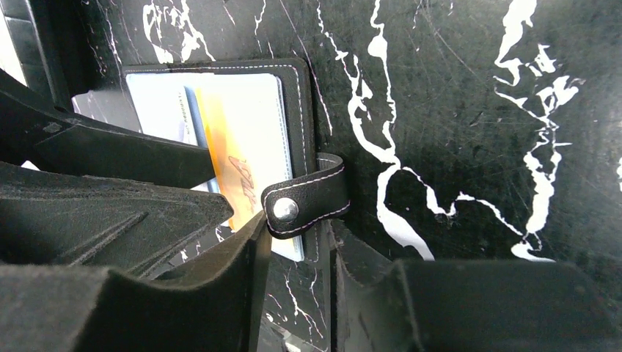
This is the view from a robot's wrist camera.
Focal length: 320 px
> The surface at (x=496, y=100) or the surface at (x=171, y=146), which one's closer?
the surface at (x=496, y=100)
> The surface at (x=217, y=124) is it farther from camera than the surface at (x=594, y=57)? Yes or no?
yes
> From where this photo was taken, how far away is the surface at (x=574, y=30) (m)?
0.076 meters
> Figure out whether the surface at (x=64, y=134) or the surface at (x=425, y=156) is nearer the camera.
the surface at (x=425, y=156)
